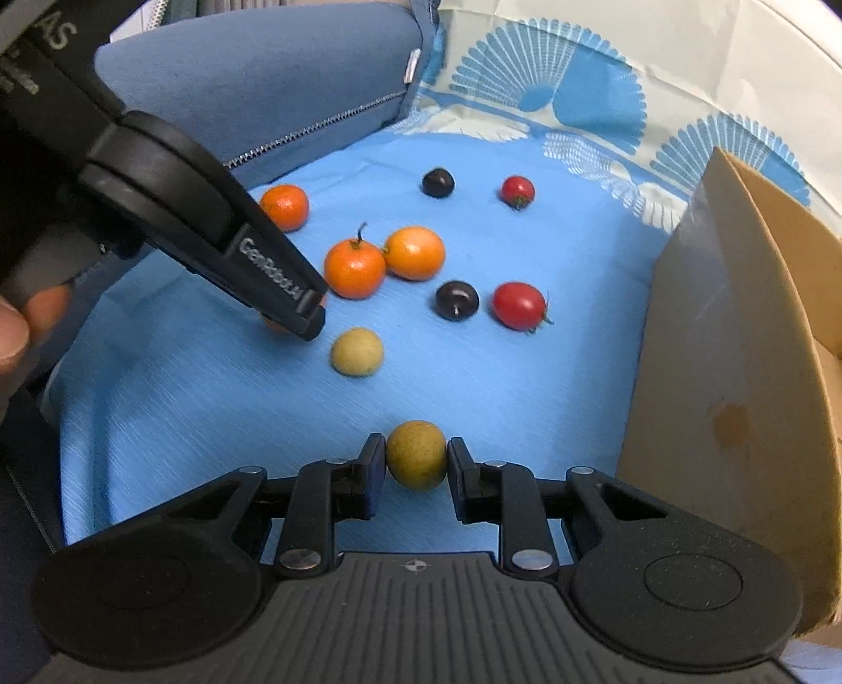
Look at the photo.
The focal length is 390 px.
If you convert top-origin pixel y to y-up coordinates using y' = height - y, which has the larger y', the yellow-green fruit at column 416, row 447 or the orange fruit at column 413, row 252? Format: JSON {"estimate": "the orange fruit"}
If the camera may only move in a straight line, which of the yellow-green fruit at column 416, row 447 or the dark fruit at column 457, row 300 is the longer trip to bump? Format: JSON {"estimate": "the dark fruit"}
